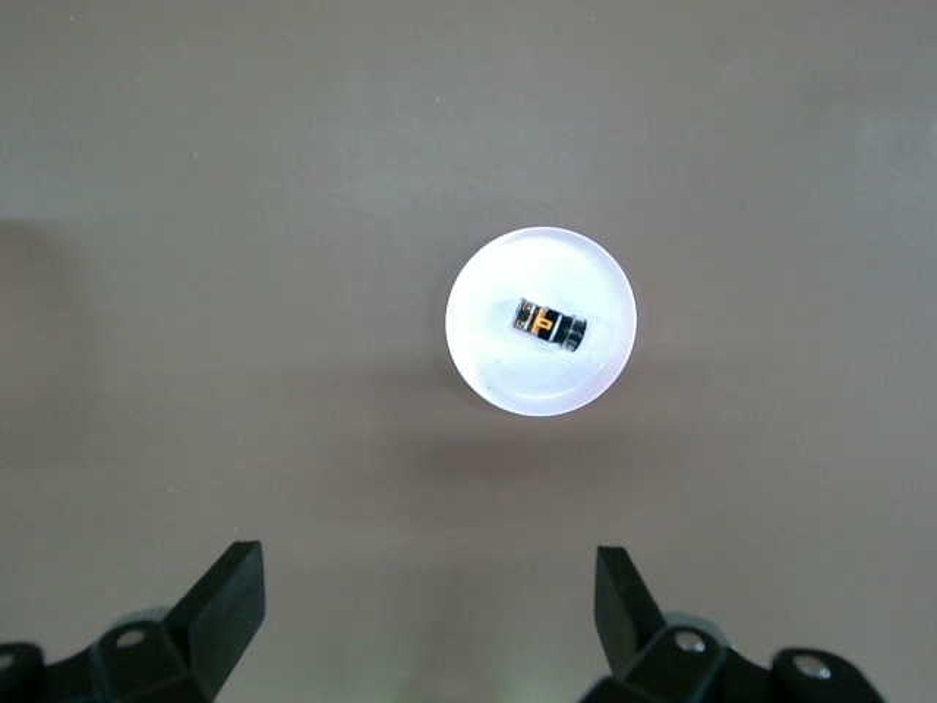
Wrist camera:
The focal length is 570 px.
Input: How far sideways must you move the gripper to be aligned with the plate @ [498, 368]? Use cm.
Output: Close to 4.1 cm to the right.
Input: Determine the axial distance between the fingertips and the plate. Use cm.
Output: 40.9 cm ahead.
